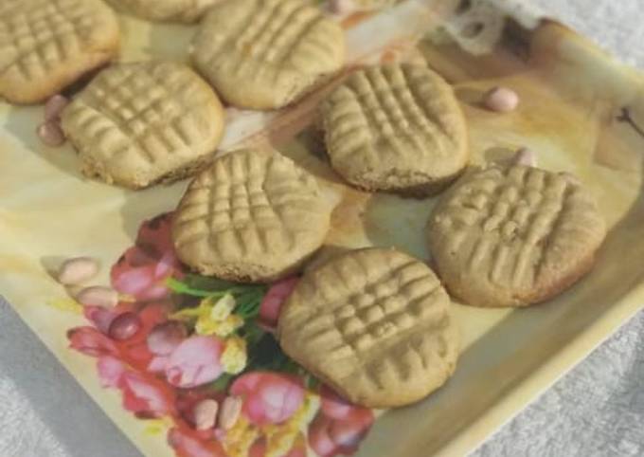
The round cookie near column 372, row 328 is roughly 5.3 cm across.
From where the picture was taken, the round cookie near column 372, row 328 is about 47.8 cm away.
